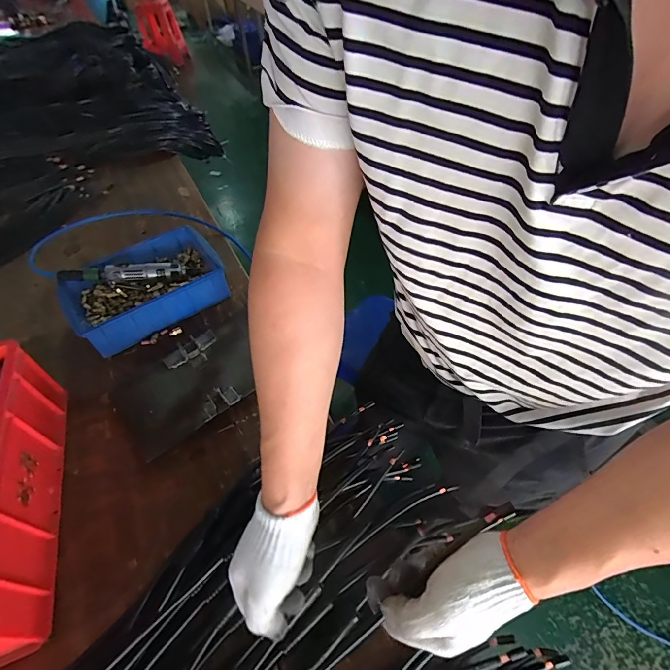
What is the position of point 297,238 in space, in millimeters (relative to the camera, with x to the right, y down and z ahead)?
(-33, -84, 337)

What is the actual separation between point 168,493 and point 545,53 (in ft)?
2.117

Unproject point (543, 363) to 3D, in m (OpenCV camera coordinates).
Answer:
(0.181, 0.025, 0.338)

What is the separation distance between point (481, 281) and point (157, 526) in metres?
0.538

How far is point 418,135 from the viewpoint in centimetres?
23.7

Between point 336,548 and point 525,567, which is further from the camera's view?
point 336,548

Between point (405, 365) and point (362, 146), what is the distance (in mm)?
462

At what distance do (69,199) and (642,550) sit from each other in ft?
4.491

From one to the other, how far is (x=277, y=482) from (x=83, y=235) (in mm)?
892

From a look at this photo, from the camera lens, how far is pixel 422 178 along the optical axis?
0.258 metres

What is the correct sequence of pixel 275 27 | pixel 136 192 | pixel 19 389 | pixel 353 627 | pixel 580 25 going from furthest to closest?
pixel 136 192 > pixel 19 389 > pixel 353 627 > pixel 275 27 > pixel 580 25

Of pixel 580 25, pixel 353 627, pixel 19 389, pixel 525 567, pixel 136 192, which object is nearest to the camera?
pixel 580 25

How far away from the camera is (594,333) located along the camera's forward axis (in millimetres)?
289

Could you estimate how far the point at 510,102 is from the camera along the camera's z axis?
203 millimetres

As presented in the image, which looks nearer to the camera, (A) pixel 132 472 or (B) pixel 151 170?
(A) pixel 132 472

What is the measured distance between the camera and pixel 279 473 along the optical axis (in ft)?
1.172

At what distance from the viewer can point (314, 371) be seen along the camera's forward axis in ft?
1.237

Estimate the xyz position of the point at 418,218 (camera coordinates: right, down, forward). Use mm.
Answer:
(61, -85, 286)

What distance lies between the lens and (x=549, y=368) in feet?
1.107

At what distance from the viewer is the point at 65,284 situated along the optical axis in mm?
767

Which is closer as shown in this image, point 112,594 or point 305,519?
point 305,519

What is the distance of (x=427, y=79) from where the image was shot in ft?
0.691

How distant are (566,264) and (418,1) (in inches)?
6.79
